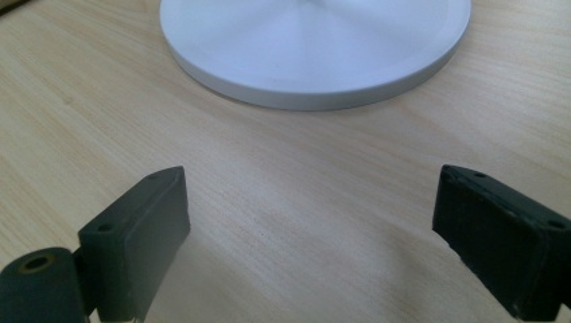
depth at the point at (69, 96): 16.9 cm
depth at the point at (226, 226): 12.1 cm
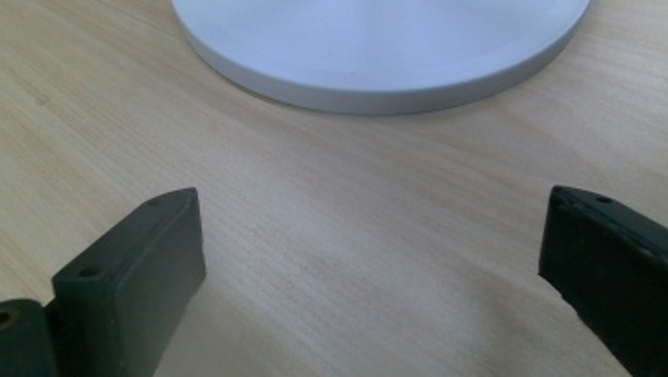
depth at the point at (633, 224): 7.3 cm
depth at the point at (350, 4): 17.3 cm
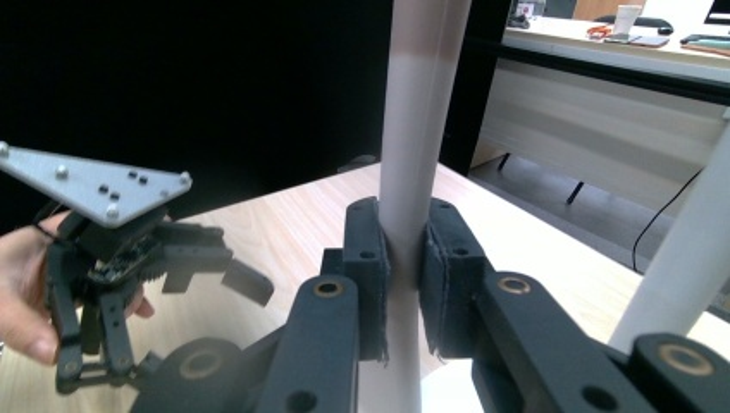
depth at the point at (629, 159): 144.8 cm
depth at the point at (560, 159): 166.8 cm
